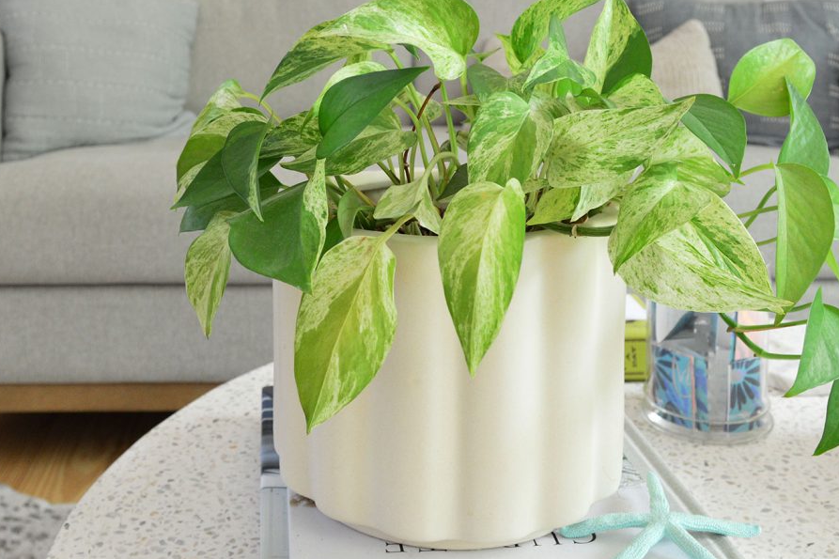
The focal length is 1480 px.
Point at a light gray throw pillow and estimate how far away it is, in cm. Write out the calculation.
Position in the image: (91, 66)
Edges: (7, 60), (189, 69)
Apparent size = sqrt((189 - 7)**2 + (69 - 60)**2) = 182 px
Real size ~ 32.2 cm
Depth = focal length * real size / apparent size = 1480 * 32.2 / 182 = 261.8 cm
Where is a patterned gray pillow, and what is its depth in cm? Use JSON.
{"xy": [763, 28], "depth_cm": 268.4}
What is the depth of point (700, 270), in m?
1.12
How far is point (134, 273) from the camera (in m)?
2.18
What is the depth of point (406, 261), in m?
1.15
